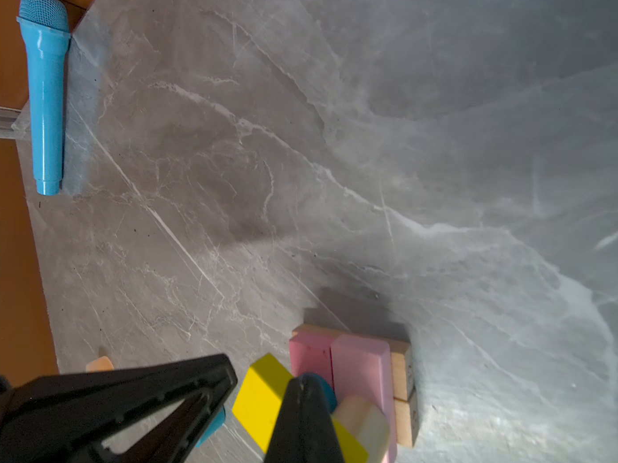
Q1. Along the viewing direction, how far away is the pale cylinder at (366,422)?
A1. 144 millimeters

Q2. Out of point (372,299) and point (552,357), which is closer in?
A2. Point (552,357)

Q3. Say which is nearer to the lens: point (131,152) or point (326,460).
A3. Point (326,460)

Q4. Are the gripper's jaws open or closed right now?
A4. They're open.

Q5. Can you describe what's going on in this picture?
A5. A black gripper reaches in from the bottom of the view, next to a cluster of colorful blocks in yellow, pink and natural wood tones. They rest on a gray, marble-look surface. A blue toy-like microphone lies in the upper left corner, near an orange-brown area along the edge.

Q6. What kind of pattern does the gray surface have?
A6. White, marble-like veining.

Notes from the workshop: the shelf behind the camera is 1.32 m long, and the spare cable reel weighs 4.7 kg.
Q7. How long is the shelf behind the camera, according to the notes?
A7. 1.32 m

